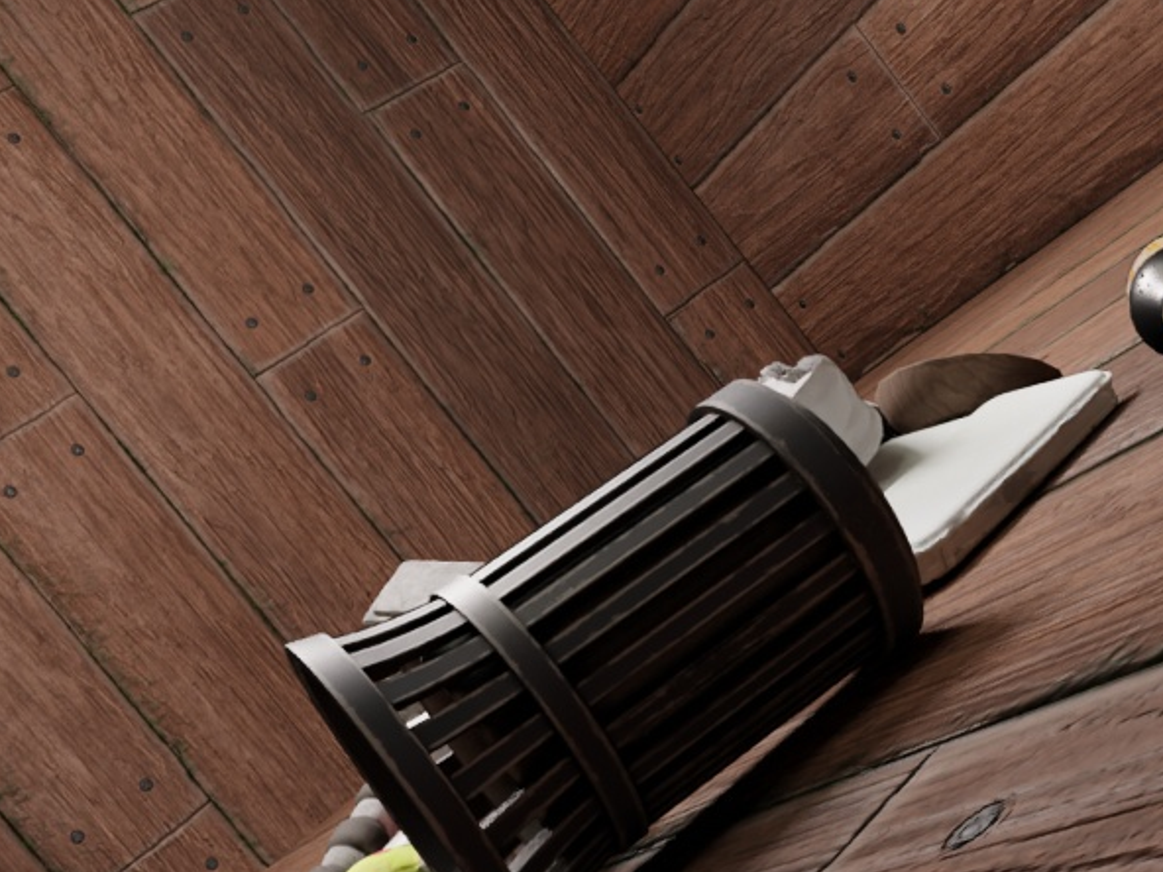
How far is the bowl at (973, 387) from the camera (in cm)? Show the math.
Endpoints: (883, 425), (1059, 369)
Physical size: about 11.3 cm
Size in pixels = sqrt((1059 - 883)^2 + (425 - 369)^2) = 185 px
Focal length: about 1800 px
Depth = focal length * physical size / size in pixels = 1800 * 11.3 / 185 = 109.9 cm
